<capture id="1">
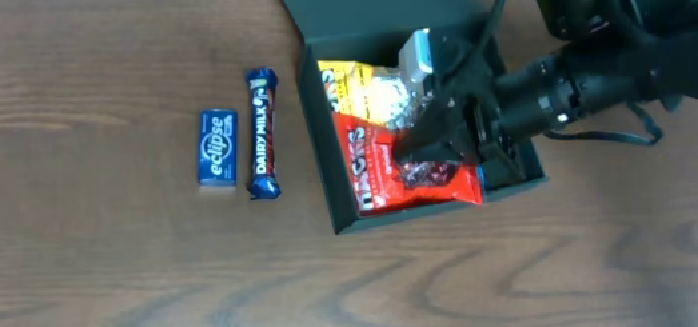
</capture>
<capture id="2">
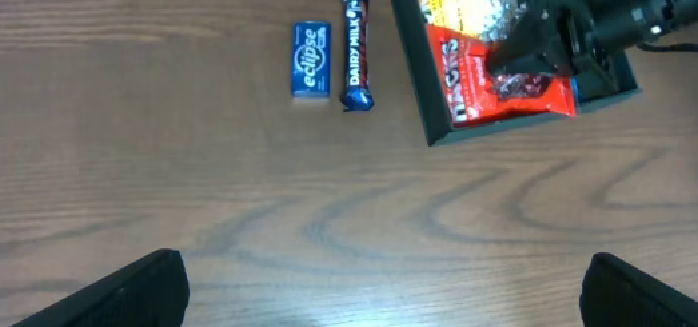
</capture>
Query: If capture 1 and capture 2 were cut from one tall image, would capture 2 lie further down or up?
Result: down
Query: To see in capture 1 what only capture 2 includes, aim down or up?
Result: down
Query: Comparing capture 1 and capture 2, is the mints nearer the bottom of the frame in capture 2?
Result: no
